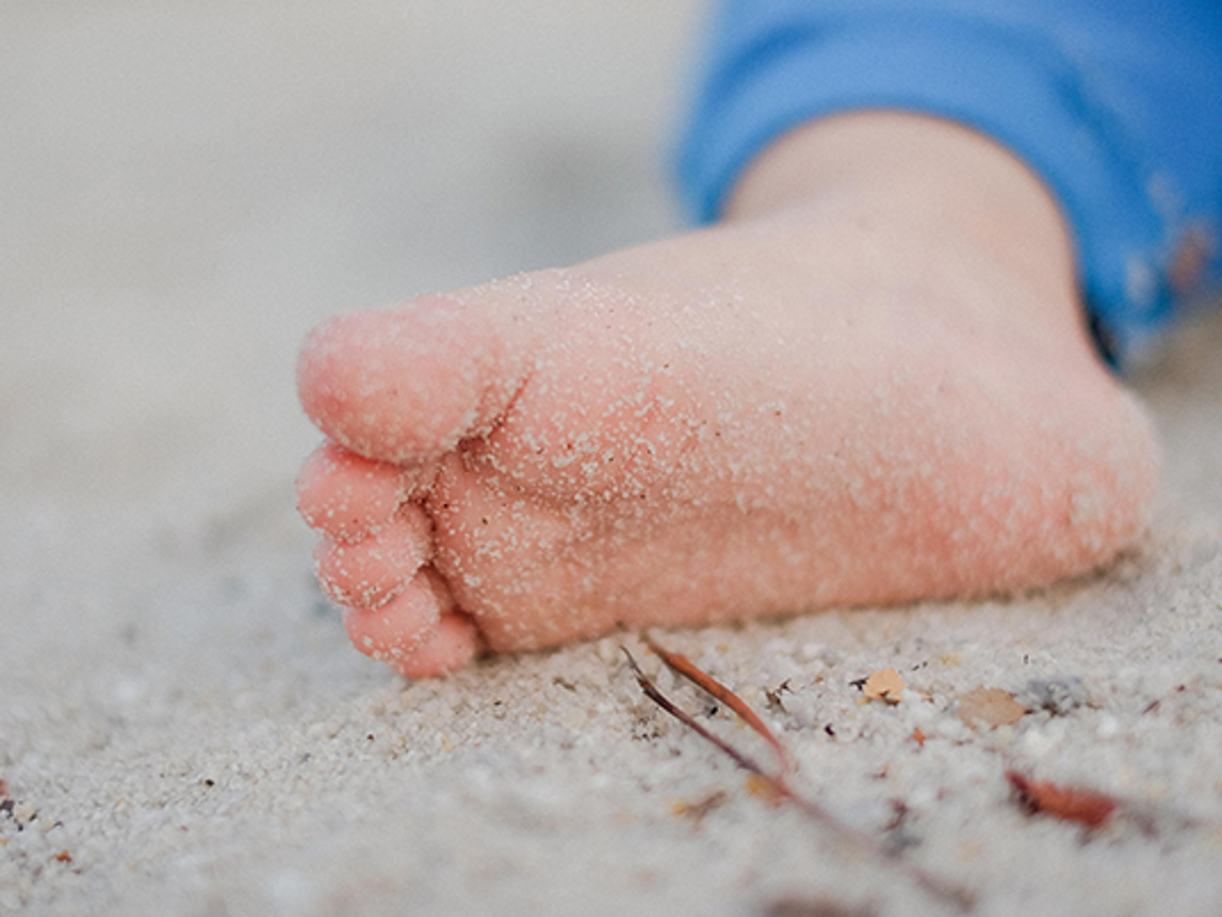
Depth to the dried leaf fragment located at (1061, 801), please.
~0.162 m

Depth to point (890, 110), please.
~0.279 m

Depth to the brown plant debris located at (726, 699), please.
~0.191 m

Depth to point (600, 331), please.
~0.187 m

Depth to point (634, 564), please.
~0.206 m

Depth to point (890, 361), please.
~0.205 m

